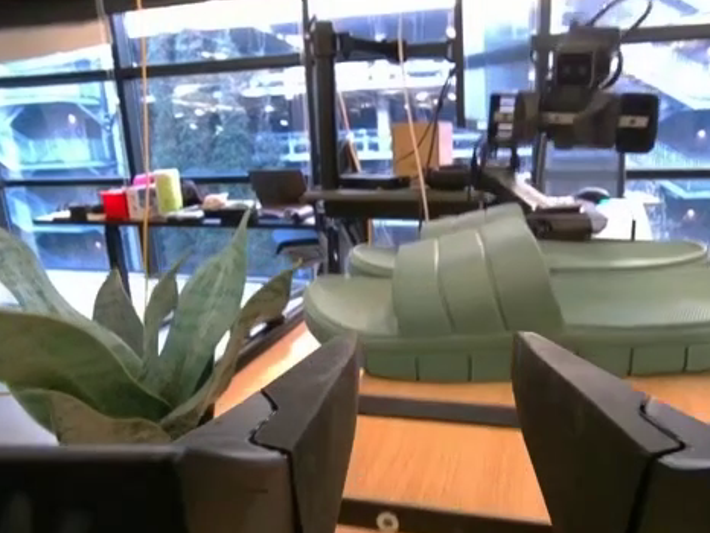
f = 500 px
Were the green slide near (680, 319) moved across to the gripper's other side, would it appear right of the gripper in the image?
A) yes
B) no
B
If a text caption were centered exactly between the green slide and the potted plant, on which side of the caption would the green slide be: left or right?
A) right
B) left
A
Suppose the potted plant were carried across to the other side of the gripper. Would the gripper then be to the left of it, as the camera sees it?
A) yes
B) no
A
